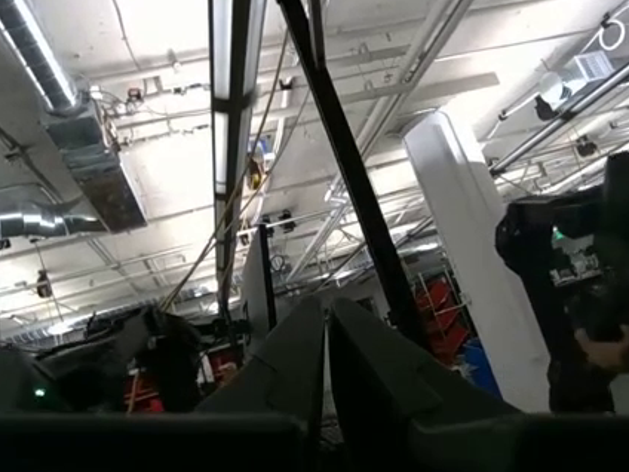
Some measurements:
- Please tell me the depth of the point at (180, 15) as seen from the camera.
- 219.8cm
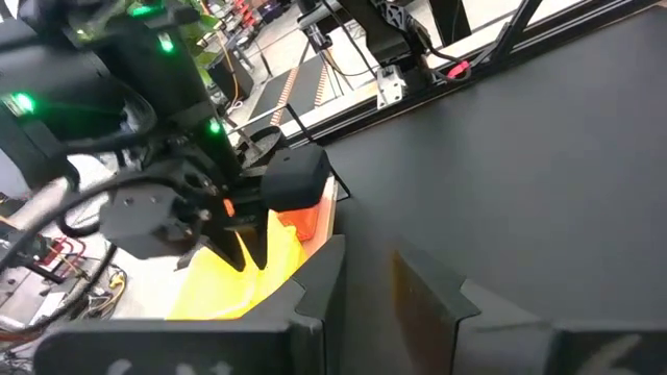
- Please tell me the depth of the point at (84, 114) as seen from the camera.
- 18.1cm
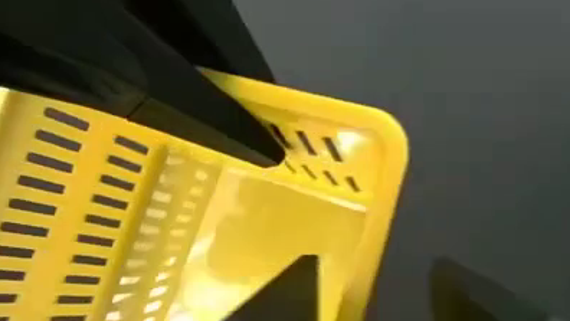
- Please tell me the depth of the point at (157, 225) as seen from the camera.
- 18.1cm
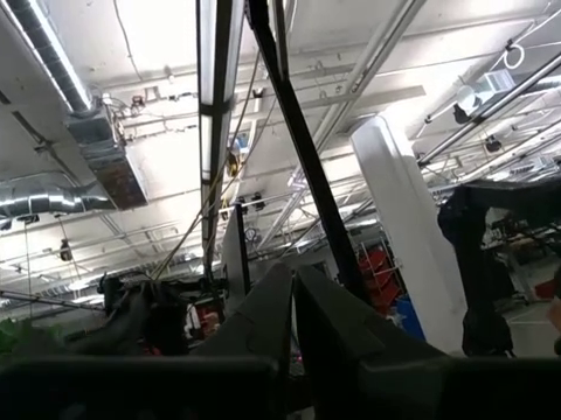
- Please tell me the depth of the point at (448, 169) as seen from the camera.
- 504.8cm
